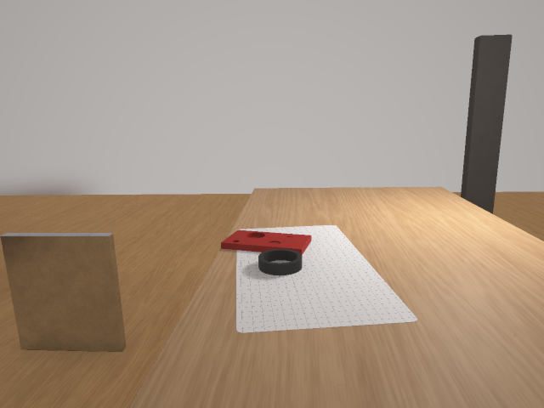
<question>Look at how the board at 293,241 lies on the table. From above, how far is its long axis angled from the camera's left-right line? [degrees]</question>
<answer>17°</answer>
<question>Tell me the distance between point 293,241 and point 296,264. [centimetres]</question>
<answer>15.3 cm</answer>
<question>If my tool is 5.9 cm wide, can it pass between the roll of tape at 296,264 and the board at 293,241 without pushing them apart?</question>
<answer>no</answer>
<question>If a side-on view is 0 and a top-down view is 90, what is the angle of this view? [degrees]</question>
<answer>13°</answer>
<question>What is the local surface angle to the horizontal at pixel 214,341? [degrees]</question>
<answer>0°</answer>
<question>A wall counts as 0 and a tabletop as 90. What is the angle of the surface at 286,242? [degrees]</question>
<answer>90°</answer>
